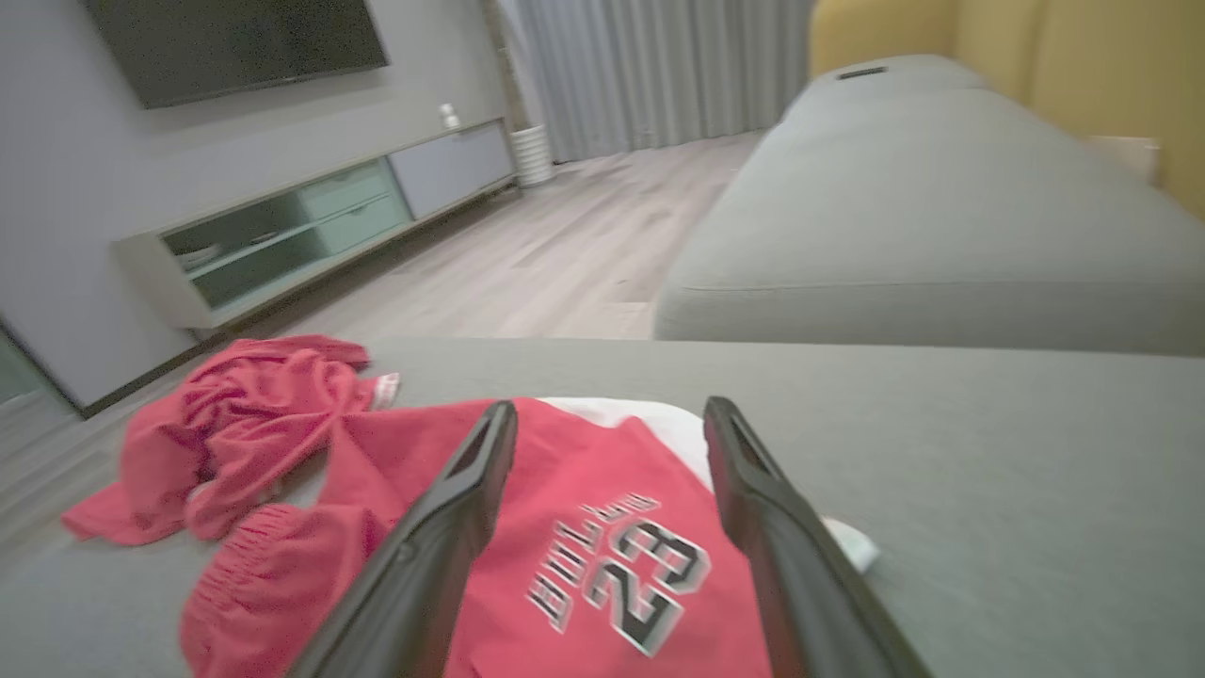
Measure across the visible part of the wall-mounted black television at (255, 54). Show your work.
Real span ≈ 117.4 cm
Edges: (113, 54), (384, 54)
Span in pixels = 384 - 113 = 271 px
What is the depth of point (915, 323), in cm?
44.6
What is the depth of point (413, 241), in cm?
270.6
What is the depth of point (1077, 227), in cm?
42.5
